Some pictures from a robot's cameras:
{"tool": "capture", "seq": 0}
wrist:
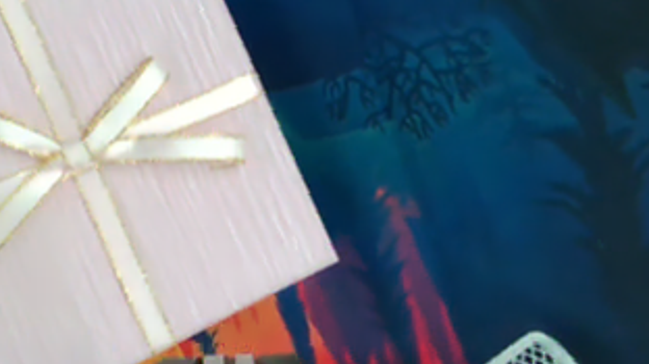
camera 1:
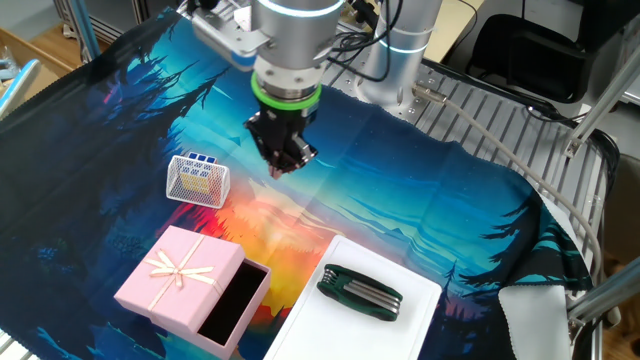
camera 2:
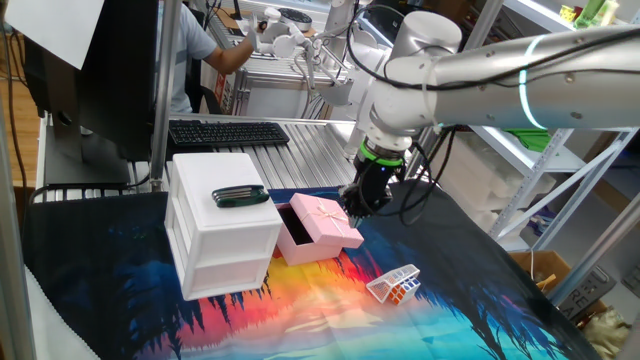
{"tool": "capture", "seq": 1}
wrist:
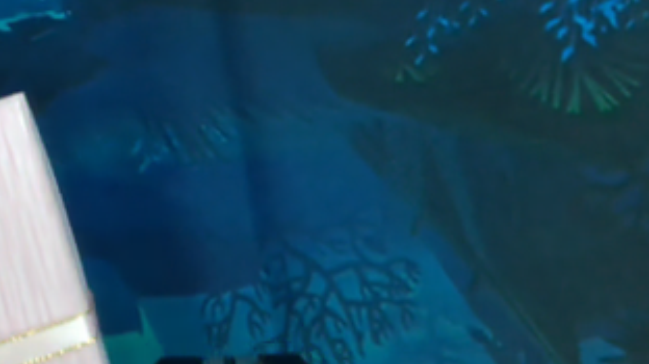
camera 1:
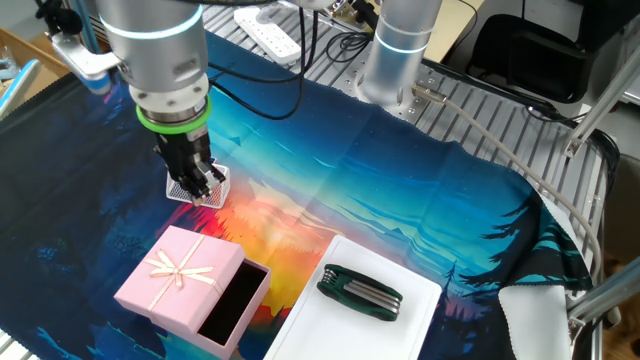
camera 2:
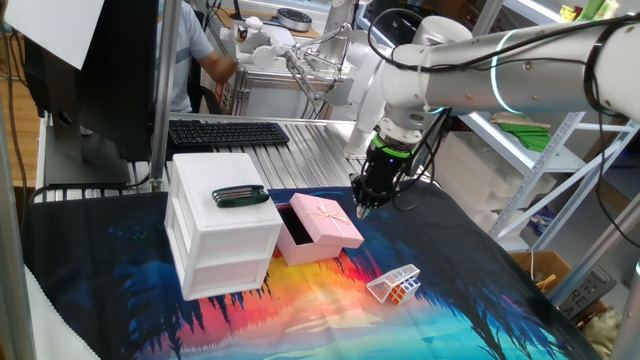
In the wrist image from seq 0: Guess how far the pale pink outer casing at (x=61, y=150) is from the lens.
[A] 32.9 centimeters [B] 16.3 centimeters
[A] 32.9 centimeters
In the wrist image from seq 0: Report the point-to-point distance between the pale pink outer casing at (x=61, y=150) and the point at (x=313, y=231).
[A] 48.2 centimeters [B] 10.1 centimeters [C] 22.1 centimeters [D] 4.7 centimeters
[B] 10.1 centimeters
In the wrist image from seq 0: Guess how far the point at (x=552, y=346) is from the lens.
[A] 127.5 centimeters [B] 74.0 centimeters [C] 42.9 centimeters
[C] 42.9 centimeters
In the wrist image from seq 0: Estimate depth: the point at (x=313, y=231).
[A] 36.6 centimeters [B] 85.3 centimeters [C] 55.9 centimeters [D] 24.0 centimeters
[A] 36.6 centimeters
